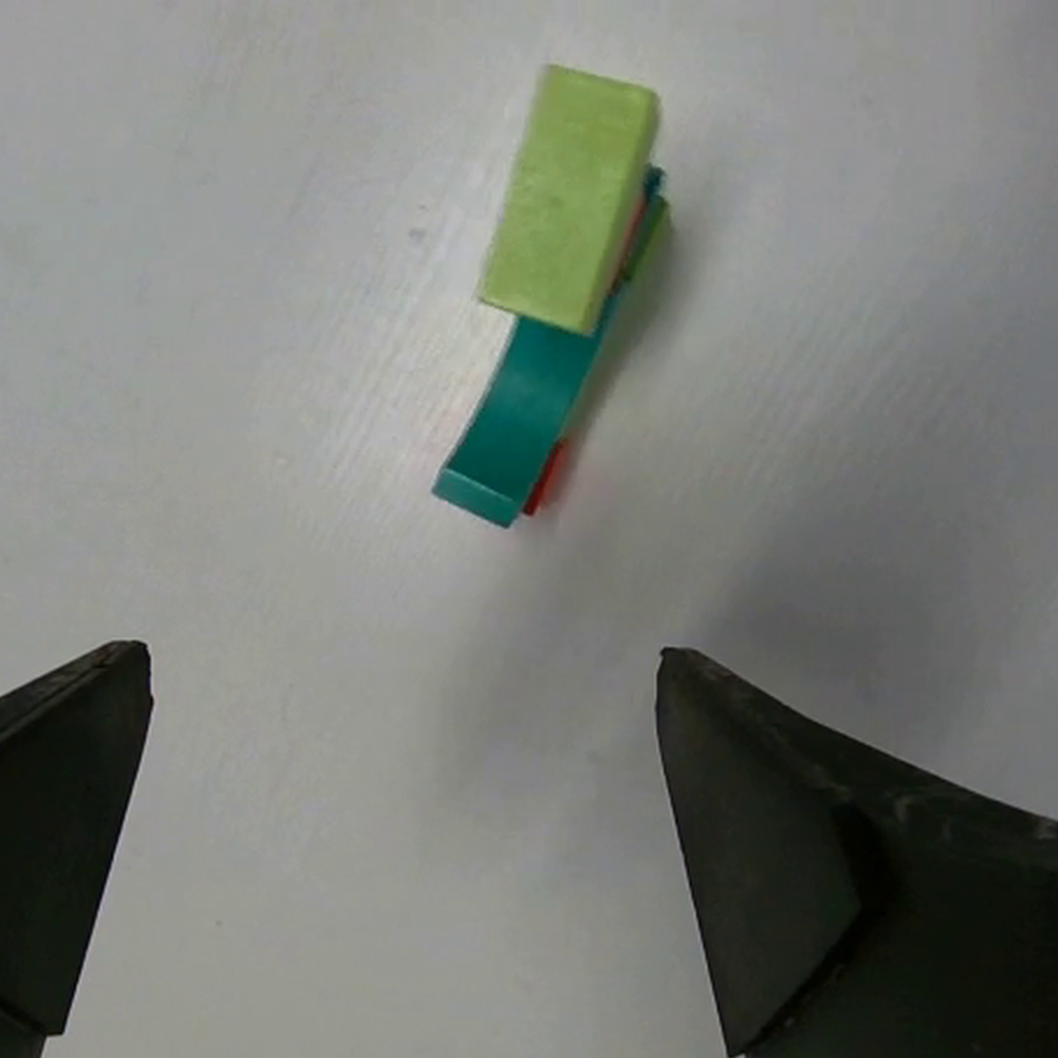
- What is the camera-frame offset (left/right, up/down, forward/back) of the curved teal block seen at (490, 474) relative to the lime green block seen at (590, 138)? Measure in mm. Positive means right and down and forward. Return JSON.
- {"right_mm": -16, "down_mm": 64, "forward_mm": 72}
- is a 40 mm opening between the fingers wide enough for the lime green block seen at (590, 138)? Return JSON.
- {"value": true}
